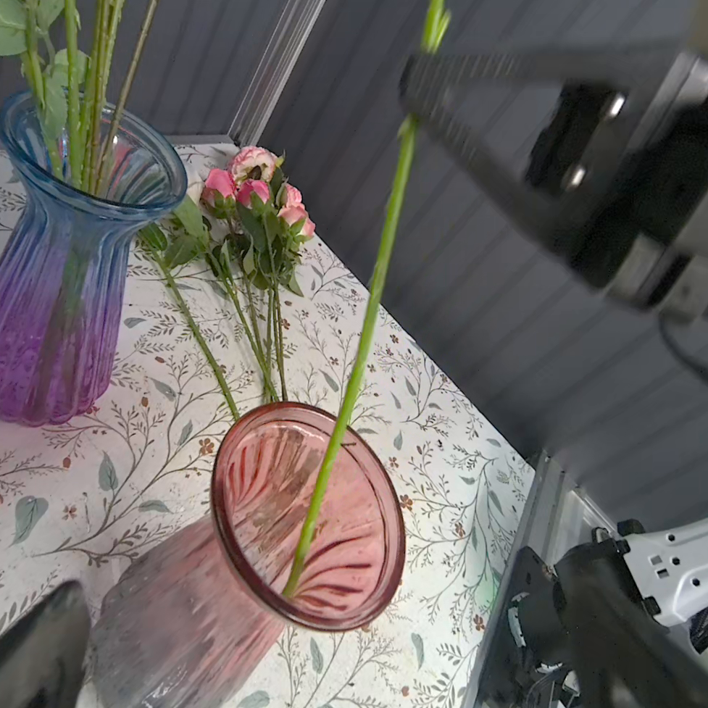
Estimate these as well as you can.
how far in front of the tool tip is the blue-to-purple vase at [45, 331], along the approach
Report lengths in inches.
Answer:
The remaining forward travel before the fingers are even with the blue-to-purple vase at [45, 331] is 9.0 inches.
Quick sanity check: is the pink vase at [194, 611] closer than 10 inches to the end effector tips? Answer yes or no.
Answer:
yes
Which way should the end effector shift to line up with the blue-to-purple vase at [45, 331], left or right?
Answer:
The lateral correction needed for the blue-to-purple vase at [45, 331] is to the left.
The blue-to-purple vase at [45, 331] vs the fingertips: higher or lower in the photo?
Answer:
In the photo, the blue-to-purple vase at [45, 331] appears higher than the fingertips.
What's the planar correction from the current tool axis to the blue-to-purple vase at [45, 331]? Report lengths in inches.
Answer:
Aligning the claw with the blue-to-purple vase at [45, 331] in the gripper's frame takes 7.3 inches left and 2.4 inches down.
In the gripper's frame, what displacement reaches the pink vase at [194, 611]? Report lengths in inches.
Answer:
In the gripper's frame, the offset from the fingertips to the pink vase at [194, 611] is 2.5 inches left, 5.5 inches down and 3.8 inches forward.
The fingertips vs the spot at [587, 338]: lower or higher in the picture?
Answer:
The fingertips are lower in the picture.
